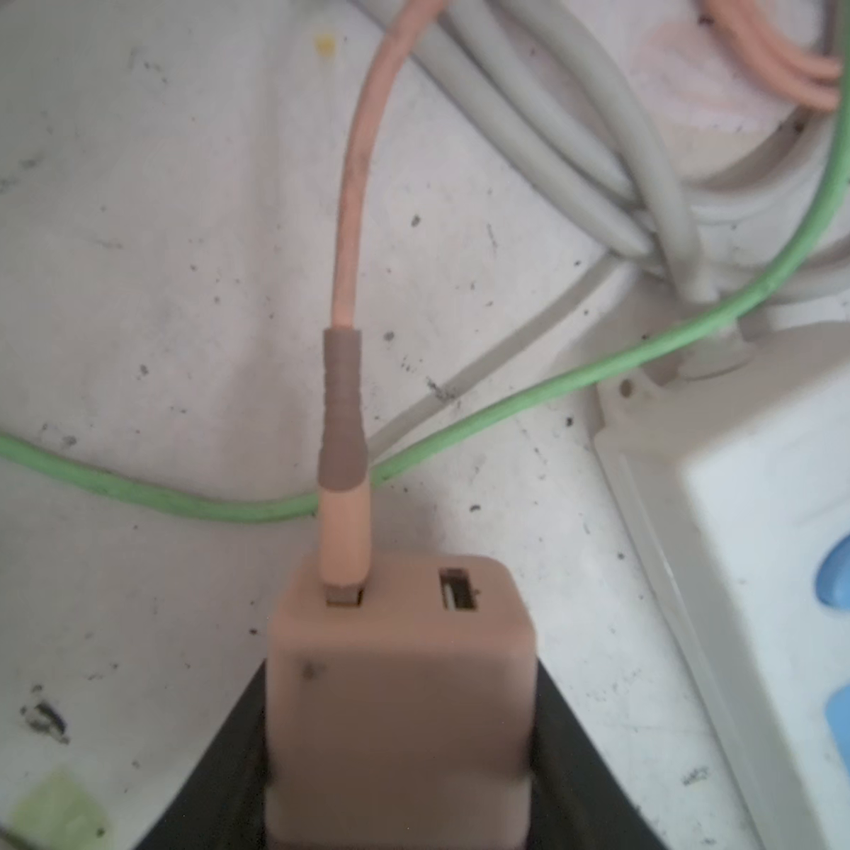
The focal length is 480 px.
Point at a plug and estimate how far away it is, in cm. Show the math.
Location: (402, 677)
Endpoints: (266, 701), (533, 701)
Span in pixels = 533 - 266 = 267 px
Real span ≈ 3.9 cm
Distance from the camera = focal length · real span / span in pixels = 480 · 3.9 / 267 = 7.0 cm
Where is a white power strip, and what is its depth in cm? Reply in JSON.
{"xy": [785, 476], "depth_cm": 8.1}
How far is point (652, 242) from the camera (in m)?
0.101
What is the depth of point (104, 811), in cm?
10.0
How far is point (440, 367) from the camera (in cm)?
10.2
